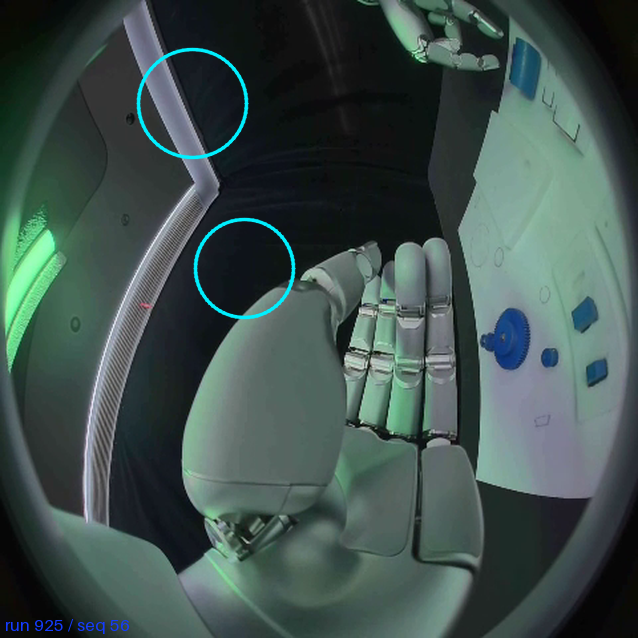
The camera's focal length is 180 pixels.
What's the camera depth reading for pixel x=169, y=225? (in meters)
I'd say 1.038 meters.
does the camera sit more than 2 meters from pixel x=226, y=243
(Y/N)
N
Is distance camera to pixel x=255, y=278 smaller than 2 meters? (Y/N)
Y
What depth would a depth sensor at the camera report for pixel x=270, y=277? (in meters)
The camera is 0.862 meters from pixel x=270, y=277.
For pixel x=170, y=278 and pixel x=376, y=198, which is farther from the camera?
Pixel x=170, y=278 is farther.
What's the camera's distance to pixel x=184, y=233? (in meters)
It's about 1.148 meters away.
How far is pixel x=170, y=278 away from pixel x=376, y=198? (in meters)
Straight line: 1.493 meters.
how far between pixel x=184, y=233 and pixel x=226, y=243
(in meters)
Around 0.539 meters, point to point.
